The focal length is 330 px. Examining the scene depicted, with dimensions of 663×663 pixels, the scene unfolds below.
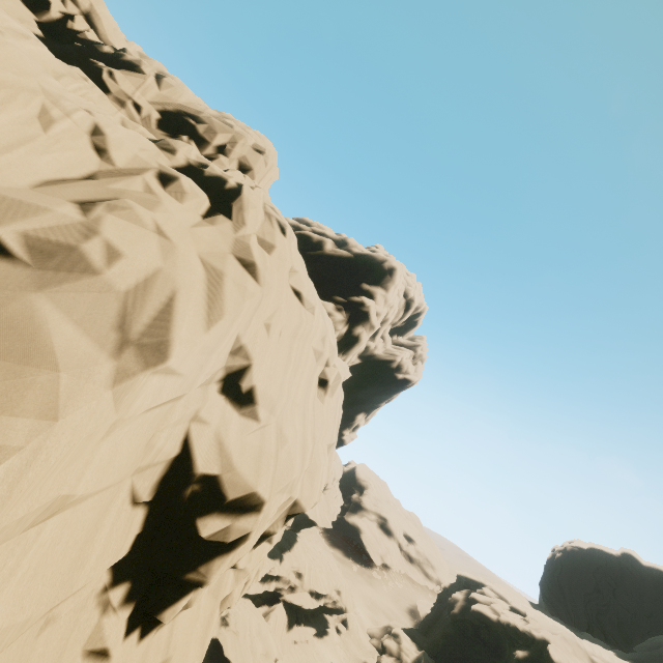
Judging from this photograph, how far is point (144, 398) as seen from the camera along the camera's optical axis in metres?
6.01

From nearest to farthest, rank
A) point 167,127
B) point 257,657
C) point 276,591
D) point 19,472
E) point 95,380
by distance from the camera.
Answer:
1. point 19,472
2. point 95,380
3. point 167,127
4. point 257,657
5. point 276,591

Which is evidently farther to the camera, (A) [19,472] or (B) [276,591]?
(B) [276,591]

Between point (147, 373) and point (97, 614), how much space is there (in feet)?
18.2

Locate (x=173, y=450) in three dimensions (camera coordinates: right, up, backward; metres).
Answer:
(-3.70, -2.78, -7.77)

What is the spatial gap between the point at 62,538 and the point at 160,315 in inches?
160

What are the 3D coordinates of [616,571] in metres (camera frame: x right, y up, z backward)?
(39.82, -33.46, -46.25)

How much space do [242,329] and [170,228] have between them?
10.5ft

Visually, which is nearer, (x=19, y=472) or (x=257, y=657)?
(x=19, y=472)

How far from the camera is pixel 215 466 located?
28.1ft

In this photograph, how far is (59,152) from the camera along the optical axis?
8.51 meters

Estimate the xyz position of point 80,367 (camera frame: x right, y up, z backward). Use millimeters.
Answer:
(-3981, -566, -5254)

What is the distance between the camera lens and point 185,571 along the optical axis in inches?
325

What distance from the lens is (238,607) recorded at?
3341 centimetres

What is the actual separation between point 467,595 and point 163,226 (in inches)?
2200

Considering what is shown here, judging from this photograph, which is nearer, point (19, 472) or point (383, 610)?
point (19, 472)

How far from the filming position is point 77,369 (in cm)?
520

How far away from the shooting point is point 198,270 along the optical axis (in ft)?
27.3

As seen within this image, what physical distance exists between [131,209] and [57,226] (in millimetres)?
1759

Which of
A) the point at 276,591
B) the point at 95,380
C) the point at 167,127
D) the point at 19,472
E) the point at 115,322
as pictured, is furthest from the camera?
the point at 276,591

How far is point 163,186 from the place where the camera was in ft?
34.6

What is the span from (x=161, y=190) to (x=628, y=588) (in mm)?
68582

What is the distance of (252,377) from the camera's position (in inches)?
372
